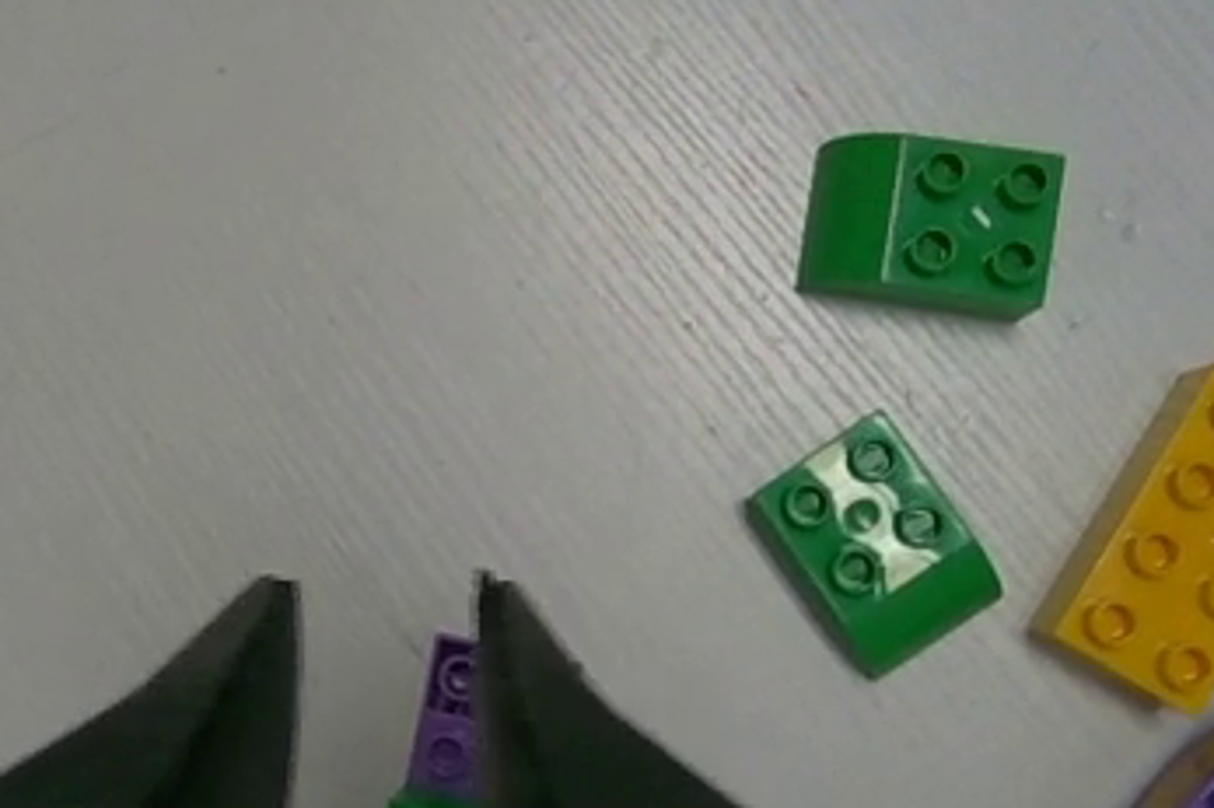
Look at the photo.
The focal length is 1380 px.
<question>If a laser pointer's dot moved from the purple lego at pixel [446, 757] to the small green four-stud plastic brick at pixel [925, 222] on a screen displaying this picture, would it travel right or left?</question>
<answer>Right.</answer>
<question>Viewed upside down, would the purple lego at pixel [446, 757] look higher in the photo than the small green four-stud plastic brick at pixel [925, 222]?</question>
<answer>Yes.</answer>
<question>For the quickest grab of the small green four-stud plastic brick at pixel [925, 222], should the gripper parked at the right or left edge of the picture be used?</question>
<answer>Right.</answer>
